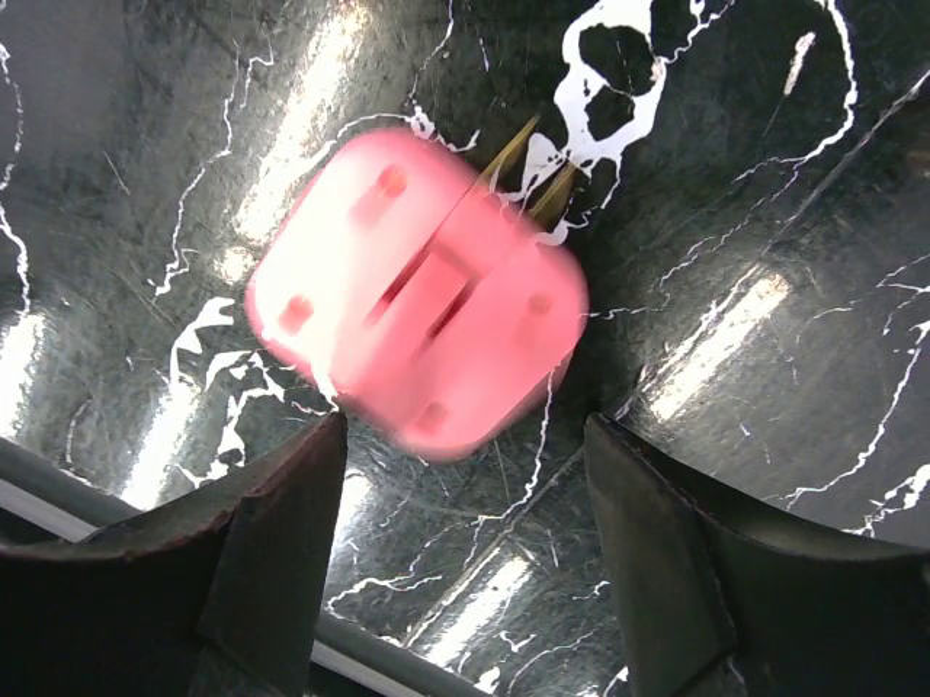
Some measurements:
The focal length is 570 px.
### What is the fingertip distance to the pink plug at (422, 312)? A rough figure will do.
0.04 meters.

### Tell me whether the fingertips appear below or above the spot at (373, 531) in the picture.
Above.

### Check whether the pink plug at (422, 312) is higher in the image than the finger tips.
Yes.

